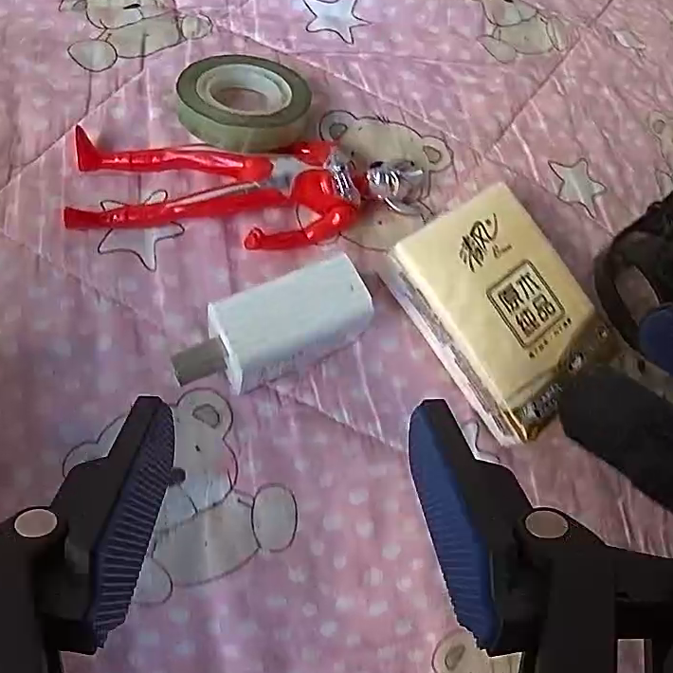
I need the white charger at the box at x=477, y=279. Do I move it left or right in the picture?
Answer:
right
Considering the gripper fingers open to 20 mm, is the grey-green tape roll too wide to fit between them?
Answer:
yes
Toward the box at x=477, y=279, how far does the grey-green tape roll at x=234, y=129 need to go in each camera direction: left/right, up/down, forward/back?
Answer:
76 mm right, 50 mm down, 20 mm back
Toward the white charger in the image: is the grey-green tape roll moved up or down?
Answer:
down
